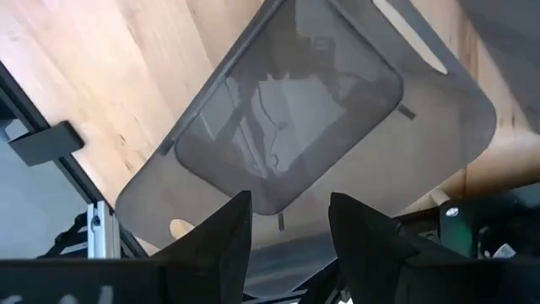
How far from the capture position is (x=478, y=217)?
24.1 centimetres

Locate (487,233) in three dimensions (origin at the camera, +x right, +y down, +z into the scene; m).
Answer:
(0.201, 0.073, 0.247)

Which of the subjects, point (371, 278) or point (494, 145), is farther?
point (494, 145)

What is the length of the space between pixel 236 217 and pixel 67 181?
0.248m

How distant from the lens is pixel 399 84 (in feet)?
0.690

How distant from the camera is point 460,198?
238 mm

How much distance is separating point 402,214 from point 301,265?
0.117m

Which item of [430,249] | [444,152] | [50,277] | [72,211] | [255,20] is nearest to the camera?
[50,277]

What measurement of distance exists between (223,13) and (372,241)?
0.175 meters

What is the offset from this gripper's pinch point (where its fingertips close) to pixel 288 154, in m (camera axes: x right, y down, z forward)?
(0.007, -0.018, 0.131)

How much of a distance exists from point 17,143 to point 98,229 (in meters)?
0.100

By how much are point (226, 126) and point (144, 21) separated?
9.4 cm

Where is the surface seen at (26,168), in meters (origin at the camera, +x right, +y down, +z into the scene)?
(-0.217, 0.013, 0.243)

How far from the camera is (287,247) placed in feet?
0.968

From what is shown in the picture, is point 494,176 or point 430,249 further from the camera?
point 494,176

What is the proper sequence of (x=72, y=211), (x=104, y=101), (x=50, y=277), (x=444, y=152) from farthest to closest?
(x=72, y=211), (x=444, y=152), (x=104, y=101), (x=50, y=277)

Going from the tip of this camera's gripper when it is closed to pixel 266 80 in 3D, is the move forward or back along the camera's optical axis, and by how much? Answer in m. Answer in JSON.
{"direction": "forward", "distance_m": 0.099}

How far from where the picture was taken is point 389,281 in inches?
2.57

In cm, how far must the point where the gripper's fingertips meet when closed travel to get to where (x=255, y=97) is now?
12.5

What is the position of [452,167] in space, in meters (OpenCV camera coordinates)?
(0.169, 0.012, 0.247)

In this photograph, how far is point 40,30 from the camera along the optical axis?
0.625ft

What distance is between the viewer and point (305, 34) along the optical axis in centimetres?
19.3

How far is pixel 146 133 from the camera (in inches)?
9.03

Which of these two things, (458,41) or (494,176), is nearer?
(458,41)

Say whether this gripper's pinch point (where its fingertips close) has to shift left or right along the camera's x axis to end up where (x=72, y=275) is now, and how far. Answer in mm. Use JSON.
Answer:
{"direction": "left", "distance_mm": 35}

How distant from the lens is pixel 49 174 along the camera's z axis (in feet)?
0.811

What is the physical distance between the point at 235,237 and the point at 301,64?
16.1 cm
